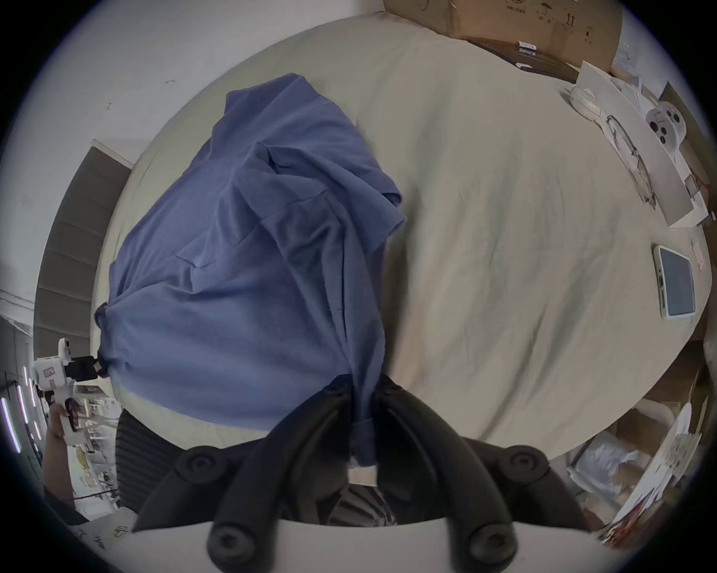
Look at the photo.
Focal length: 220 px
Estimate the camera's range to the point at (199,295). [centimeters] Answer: 17.4 centimeters
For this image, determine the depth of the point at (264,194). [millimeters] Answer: 156 millimeters
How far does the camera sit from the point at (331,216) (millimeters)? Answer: 142 millimeters
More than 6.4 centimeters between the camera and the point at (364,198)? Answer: yes
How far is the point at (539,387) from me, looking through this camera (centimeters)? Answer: 9.8 centimeters
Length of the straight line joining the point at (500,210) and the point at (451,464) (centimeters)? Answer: 15.1 centimeters
